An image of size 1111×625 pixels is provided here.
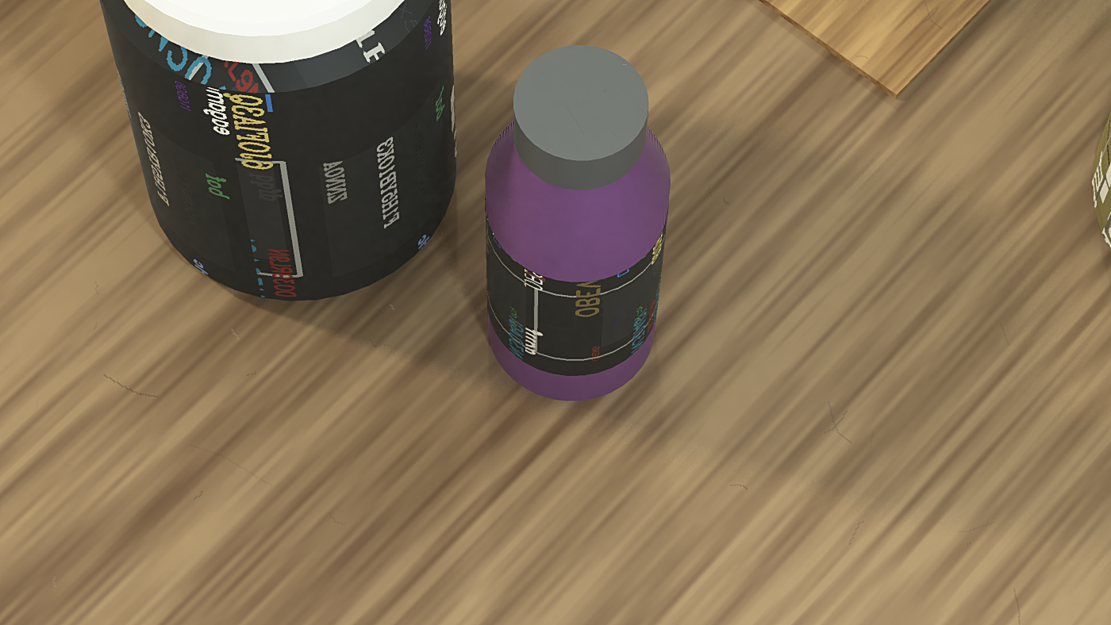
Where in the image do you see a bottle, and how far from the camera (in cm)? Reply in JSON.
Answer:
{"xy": [575, 227], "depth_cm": 59.1}

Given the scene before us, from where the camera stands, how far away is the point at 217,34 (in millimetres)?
567

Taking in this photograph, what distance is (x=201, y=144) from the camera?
1.993ft

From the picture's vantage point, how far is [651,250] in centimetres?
61.1

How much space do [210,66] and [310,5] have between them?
0.095ft

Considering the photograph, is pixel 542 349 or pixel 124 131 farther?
pixel 124 131

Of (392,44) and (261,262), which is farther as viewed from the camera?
(261,262)

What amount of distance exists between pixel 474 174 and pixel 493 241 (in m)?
0.082

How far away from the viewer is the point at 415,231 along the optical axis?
0.667 meters

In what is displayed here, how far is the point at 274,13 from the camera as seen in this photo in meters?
0.566

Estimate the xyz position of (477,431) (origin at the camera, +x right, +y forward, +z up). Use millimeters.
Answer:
(-20, 661, -30)

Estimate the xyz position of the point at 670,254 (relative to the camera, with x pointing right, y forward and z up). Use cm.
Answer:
(3.0, 68.5, 1.5)

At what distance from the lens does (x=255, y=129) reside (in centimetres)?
59.5

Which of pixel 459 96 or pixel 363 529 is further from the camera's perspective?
pixel 459 96

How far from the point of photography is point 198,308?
67.6 cm

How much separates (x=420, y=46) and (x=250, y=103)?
1.66 inches

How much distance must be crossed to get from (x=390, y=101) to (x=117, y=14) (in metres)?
0.065

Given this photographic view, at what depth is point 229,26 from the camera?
56.6cm
